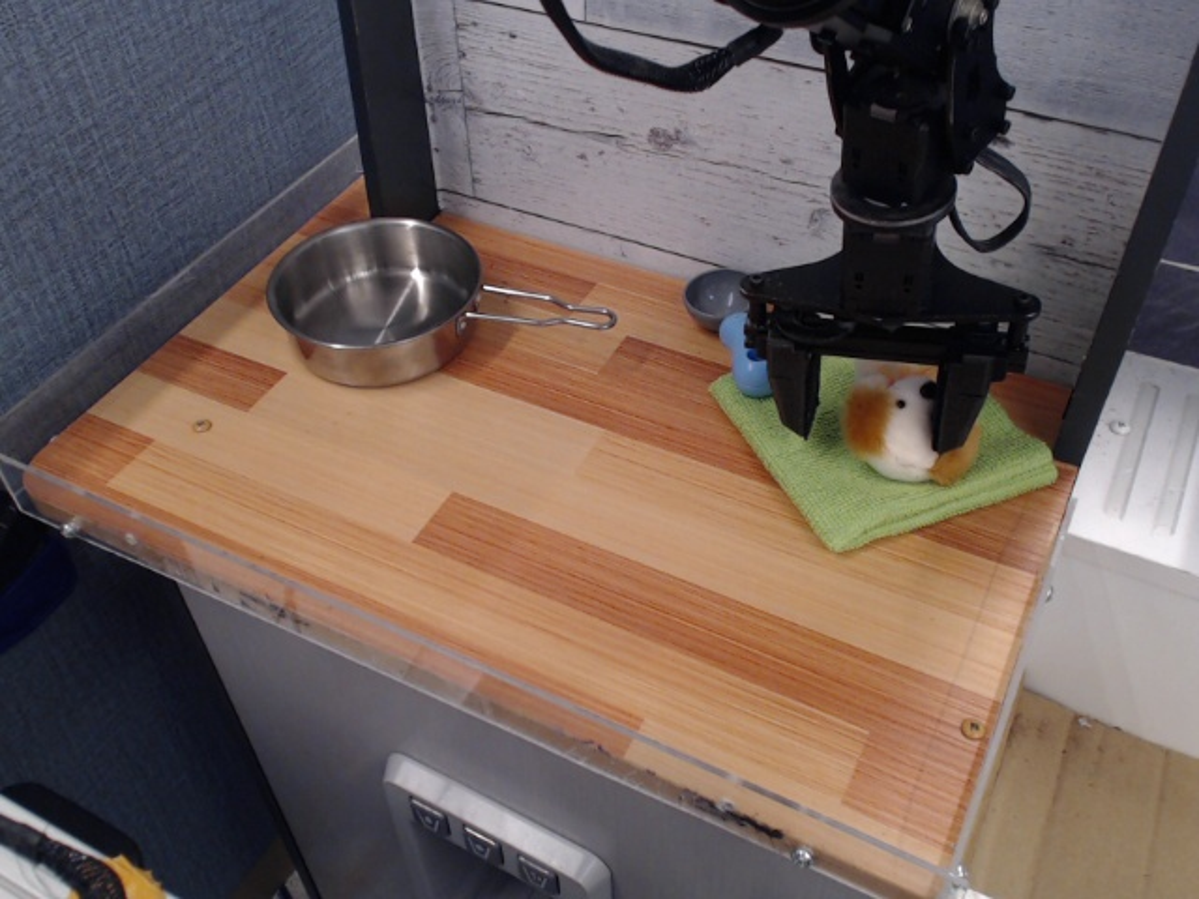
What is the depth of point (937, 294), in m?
0.400
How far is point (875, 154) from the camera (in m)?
0.354
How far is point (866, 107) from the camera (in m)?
0.345
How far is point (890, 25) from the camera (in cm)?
29.6
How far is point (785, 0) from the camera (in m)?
0.260
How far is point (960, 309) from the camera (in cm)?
39.4
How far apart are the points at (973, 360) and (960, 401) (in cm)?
2.0
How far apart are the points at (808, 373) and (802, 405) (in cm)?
1.2
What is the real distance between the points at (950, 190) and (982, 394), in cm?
7.9
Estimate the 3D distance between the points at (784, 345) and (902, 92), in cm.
10.3
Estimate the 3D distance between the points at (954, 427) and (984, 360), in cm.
3.5
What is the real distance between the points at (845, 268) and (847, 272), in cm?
0.1
